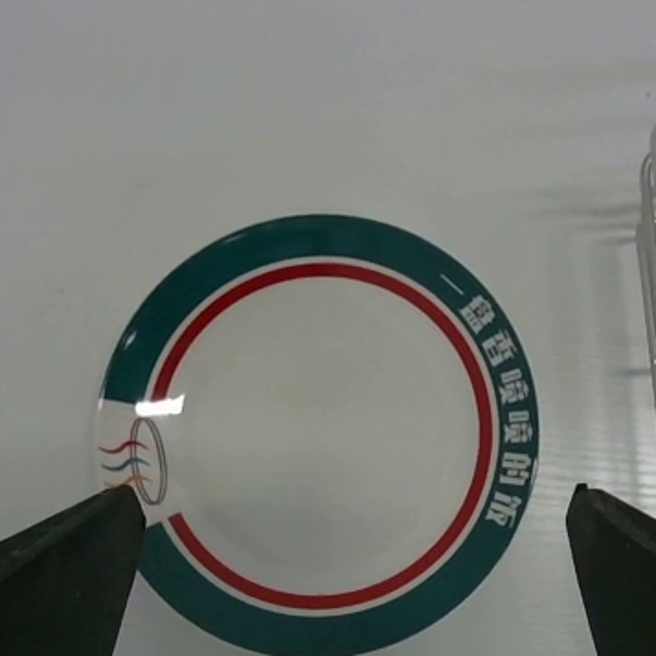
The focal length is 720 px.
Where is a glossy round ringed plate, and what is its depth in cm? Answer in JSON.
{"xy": [316, 421], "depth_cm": 33.5}
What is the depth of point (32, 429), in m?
0.352
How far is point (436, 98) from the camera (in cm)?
35.3
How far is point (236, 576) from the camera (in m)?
0.327
